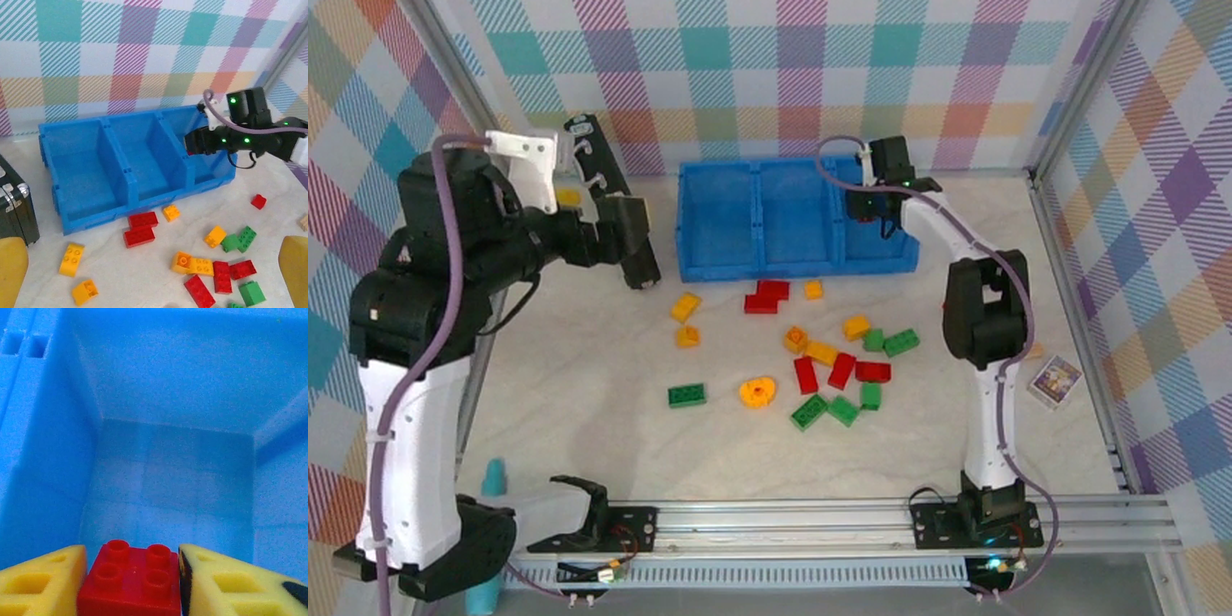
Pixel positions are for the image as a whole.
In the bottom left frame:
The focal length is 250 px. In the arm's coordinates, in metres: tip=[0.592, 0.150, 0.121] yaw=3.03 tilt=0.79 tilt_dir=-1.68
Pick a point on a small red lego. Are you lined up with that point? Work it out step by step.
Small red lego: pixel (132, 580)
Spot straight below the gripper: (131, 557)
Error right in the image ≈ 0.000 m
Error up in the image ≈ -0.007 m
Image right, in the arm's axes = (cos(yaw), sin(yaw)) = (cos(3.03), sin(3.03)) = (-0.994, 0.111)
Image up, in the arm's axes = (-sin(yaw), cos(yaw)) = (-0.111, -0.994)
Move = error right × image right + error up × image up = 0.000 × (-0.994, 0.111) + (-0.007) × (-0.111, -0.994) = (0.001, 0.007) m
Target = tip + move = (0.592, 0.150) + (0.001, 0.007) = (0.593, 0.157) m
Length of the move = √(0.001² + 0.007²) = 0.007 m
Lined up (within 0.02 m)? 0.007 < 0.02, so yes
